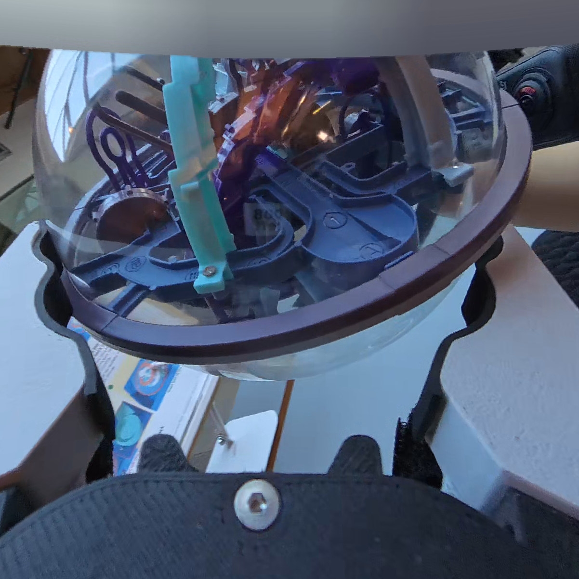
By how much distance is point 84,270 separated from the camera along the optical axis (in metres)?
0.103

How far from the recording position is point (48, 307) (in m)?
0.091

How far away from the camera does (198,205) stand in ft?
0.280

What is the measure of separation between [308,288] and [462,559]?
0.053m

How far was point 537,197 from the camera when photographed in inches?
11.23

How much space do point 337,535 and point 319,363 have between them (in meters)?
0.060

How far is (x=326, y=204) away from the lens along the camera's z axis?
92 millimetres

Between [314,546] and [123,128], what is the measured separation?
9.6 cm

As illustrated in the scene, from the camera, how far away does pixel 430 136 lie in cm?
8.9

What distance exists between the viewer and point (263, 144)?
0.091 m

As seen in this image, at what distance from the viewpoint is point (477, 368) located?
77 mm

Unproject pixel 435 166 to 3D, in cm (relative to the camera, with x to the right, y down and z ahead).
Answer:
(3.5, -3.1, 9.2)

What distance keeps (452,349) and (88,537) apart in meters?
0.066

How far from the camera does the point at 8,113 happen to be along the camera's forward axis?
4.026 metres

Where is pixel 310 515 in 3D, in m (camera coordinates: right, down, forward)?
(0.002, 0.027, 0.054)

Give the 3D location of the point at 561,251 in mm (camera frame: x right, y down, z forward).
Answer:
(284, -46, 418)
